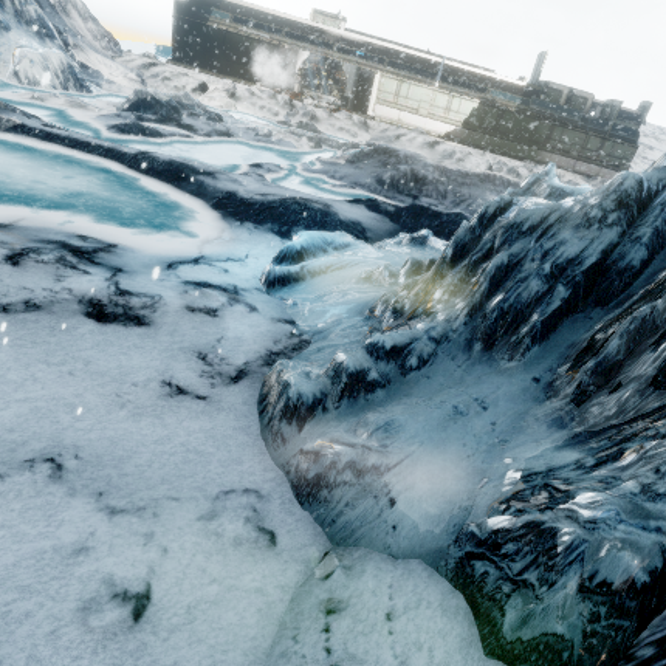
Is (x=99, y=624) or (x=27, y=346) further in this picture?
(x=27, y=346)

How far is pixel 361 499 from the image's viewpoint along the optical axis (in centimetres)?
492

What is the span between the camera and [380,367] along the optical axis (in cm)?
584

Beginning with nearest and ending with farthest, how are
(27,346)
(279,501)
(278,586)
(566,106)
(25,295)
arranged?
(278,586), (279,501), (27,346), (25,295), (566,106)

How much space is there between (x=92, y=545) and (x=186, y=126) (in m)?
21.2

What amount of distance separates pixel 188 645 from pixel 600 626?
3061 millimetres

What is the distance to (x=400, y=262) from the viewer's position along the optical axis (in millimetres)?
10270

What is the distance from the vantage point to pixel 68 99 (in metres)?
21.8

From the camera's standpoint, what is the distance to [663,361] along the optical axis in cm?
391

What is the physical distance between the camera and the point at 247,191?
15094 millimetres

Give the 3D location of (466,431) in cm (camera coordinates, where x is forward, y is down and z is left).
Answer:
(488, 100, -137)

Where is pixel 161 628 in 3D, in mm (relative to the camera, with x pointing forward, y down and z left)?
(3952, 2345, 1341)

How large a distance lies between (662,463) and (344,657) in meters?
2.75

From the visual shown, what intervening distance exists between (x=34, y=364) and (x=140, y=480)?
2.51m

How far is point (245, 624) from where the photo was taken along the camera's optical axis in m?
4.09

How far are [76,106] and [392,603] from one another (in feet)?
75.8

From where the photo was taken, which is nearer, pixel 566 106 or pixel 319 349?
pixel 319 349

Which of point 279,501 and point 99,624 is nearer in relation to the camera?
point 99,624

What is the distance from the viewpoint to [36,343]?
23.1ft

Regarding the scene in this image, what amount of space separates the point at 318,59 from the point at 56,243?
3858 cm

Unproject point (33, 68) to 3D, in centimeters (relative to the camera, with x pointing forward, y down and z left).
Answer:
(2322, -1122, 1267)

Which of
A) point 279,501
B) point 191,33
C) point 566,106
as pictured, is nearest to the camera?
point 279,501

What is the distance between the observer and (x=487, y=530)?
391cm
